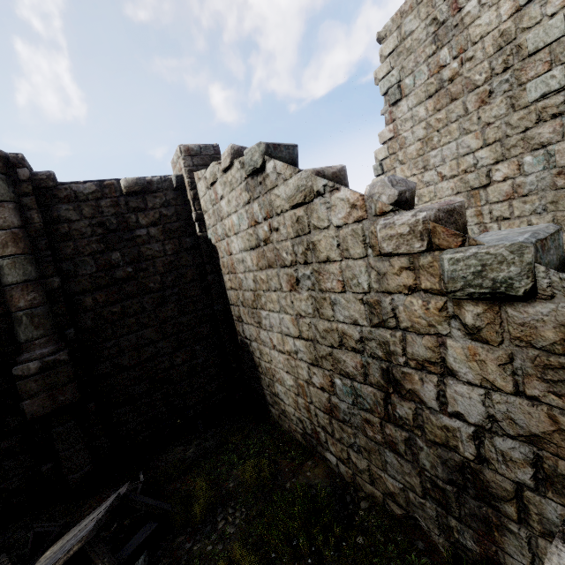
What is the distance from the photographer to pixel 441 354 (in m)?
3.09

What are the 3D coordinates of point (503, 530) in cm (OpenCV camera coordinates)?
(234, 262, 299)

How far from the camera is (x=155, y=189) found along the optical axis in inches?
331

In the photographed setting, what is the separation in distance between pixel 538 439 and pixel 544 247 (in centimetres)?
170

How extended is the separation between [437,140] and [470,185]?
1.52 metres

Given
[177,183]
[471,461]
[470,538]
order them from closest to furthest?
[471,461] → [470,538] → [177,183]

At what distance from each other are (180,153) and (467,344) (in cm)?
878

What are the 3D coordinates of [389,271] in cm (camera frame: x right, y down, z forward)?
(129, -13, 340)

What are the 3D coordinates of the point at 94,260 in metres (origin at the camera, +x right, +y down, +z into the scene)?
(-5.10, -0.58, 7.64)

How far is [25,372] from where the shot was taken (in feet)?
20.6

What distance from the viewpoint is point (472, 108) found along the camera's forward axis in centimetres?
629

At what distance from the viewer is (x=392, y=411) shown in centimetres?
391

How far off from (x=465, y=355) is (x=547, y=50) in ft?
19.6

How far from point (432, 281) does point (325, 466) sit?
4.75 m

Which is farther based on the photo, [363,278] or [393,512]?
[393,512]

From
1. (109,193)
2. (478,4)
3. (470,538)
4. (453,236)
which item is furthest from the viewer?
(109,193)

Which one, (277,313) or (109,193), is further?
(109,193)

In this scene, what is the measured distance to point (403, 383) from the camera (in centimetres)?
363

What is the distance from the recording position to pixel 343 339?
14.4 feet

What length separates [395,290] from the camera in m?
3.40

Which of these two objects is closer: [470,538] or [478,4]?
[470,538]

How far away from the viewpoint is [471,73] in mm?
6137

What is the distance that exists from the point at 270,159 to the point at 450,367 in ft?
13.5
